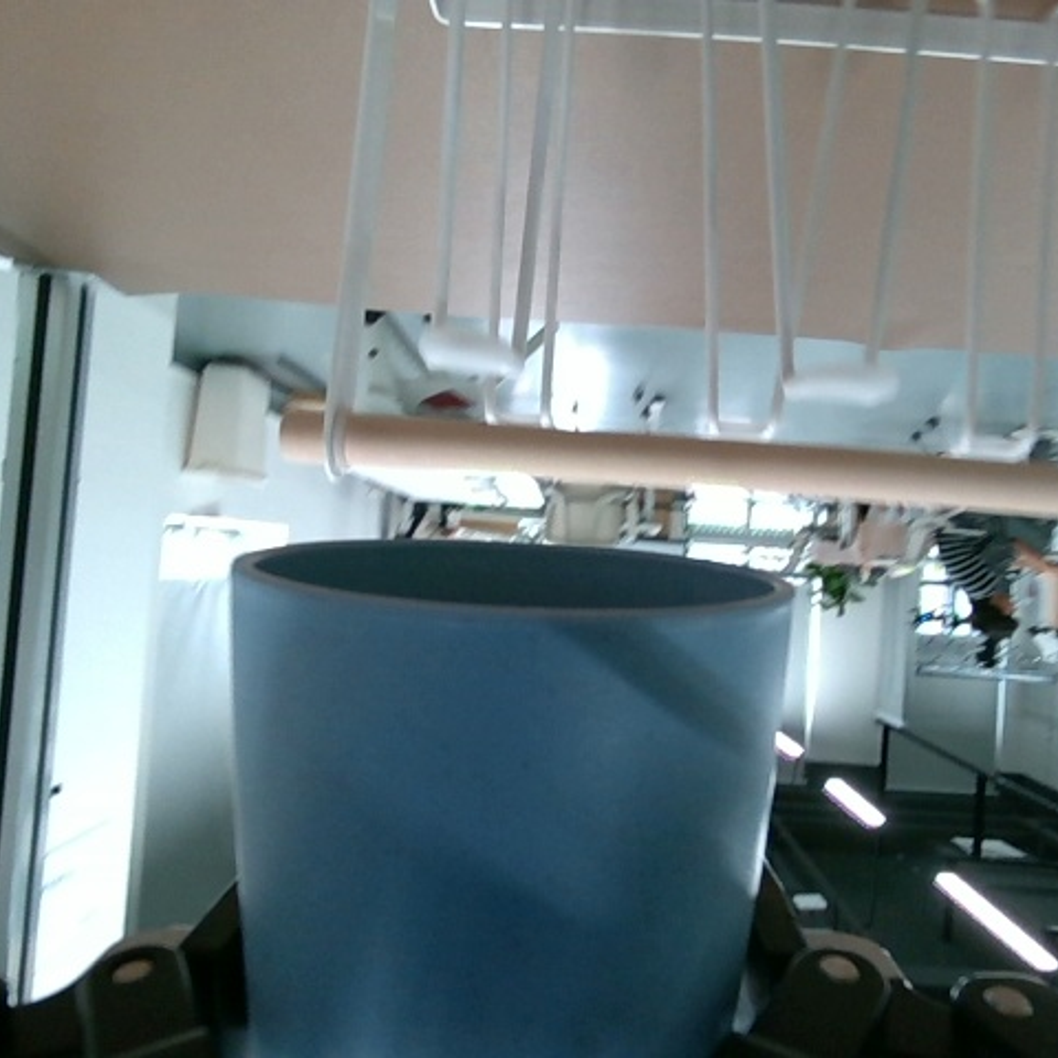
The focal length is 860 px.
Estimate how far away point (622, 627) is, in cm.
9.4
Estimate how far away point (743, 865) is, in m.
0.112
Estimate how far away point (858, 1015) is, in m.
0.100
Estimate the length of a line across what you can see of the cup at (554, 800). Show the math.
Physical size ≈ 7.0 cm
Edge pixels: (234, 800), (770, 800)
Size in pixels = 770 - 234 = 536 px
